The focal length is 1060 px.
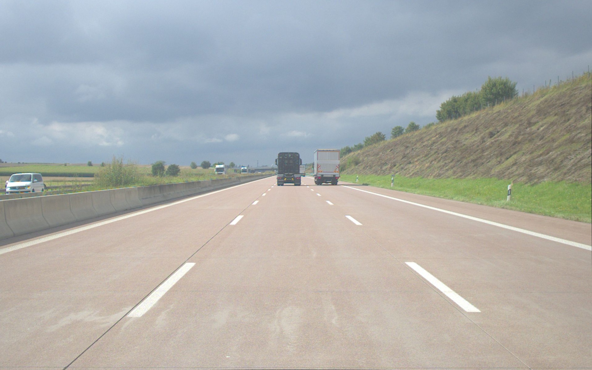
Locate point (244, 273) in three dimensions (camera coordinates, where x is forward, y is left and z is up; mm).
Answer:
(15422, 719, -1333)

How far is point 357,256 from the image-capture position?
1848cm

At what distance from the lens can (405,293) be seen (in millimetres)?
13133

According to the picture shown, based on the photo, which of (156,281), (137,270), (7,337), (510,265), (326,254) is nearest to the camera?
(7,337)

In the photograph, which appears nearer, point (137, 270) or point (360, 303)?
point (360, 303)

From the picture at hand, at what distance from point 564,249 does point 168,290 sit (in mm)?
9664

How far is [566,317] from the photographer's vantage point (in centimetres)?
1108

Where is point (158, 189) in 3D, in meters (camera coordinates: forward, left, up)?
(47.79, 6.14, -0.36)

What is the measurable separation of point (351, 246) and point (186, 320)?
33.3ft

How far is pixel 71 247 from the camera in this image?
20252 millimetres

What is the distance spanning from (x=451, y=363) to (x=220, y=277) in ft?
22.2

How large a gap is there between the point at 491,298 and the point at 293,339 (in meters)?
3.83

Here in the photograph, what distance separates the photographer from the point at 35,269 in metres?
15.8

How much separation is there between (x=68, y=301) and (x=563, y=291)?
6081 millimetres

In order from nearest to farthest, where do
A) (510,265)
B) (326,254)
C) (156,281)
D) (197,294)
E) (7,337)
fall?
(7,337) < (197,294) < (156,281) < (510,265) < (326,254)

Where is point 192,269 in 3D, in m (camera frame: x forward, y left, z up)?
(15.95, 1.54, -1.32)

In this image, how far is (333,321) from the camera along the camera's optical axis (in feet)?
34.8

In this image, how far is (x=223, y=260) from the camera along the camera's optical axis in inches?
689

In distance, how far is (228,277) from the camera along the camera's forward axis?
48.5 ft

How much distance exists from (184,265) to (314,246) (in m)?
4.59

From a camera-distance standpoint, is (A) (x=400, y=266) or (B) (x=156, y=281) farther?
(A) (x=400, y=266)

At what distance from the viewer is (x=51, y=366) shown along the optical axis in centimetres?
821

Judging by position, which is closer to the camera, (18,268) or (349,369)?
(349,369)
